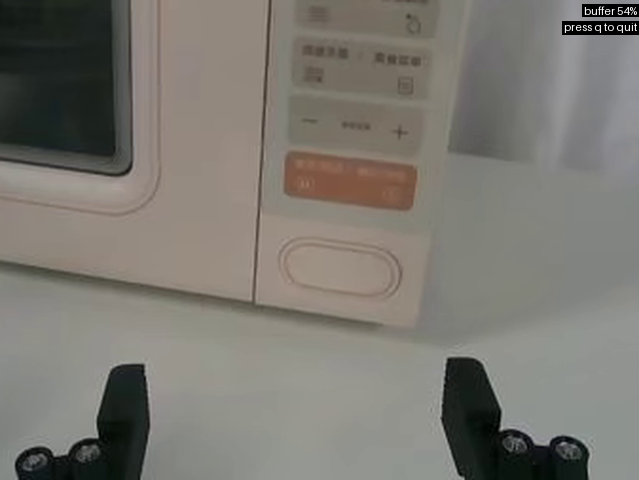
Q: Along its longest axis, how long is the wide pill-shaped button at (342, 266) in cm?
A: 5.8 centimeters
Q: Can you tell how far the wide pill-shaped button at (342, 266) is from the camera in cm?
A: 35.4 centimeters
